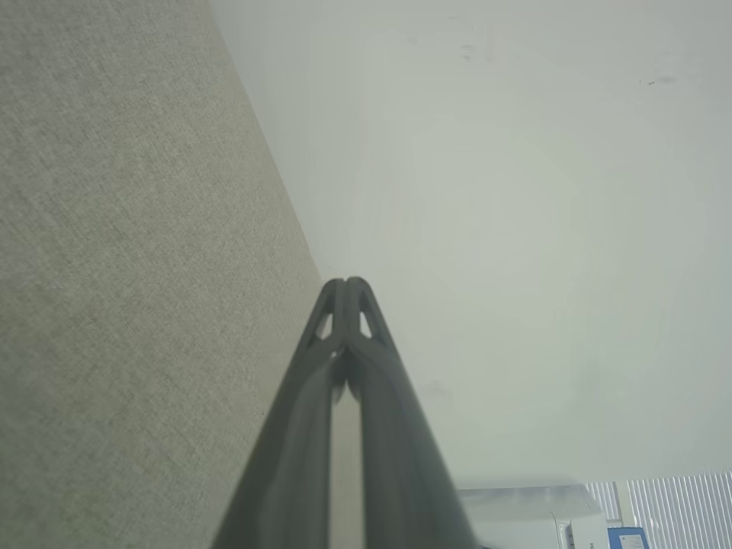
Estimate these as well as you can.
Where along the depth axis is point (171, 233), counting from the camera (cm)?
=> 21.3
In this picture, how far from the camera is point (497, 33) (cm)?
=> 48.7
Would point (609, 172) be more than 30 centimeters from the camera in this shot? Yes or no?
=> Yes.
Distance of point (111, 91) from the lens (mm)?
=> 184
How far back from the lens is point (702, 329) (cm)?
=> 75.7
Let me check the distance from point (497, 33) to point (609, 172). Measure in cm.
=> 28.6
